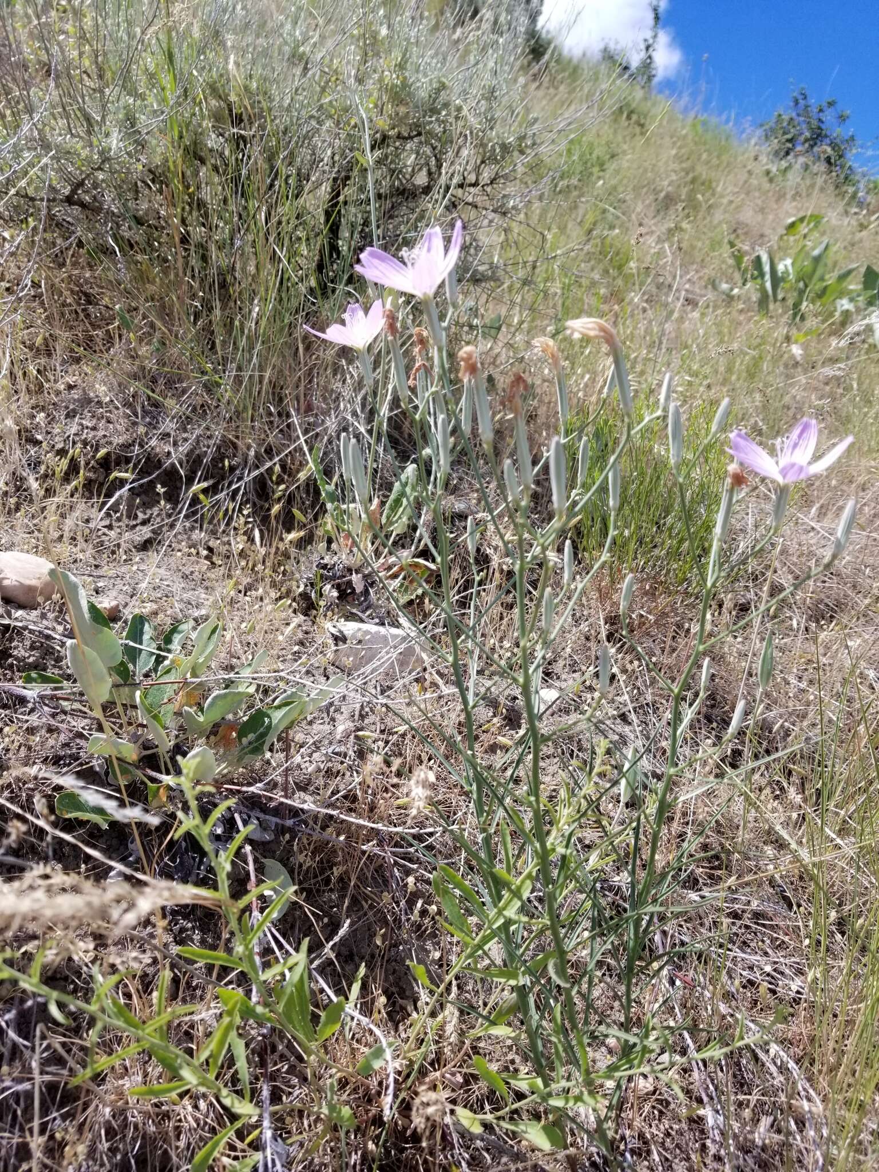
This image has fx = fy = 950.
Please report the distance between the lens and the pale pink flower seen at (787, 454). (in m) about 0.301m
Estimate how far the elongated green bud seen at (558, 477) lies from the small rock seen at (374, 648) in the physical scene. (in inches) about 9.7in
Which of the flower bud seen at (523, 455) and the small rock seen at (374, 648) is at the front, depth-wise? the flower bud
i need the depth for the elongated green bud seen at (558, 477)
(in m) about 0.273m
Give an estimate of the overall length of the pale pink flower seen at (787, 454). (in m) about 0.034m
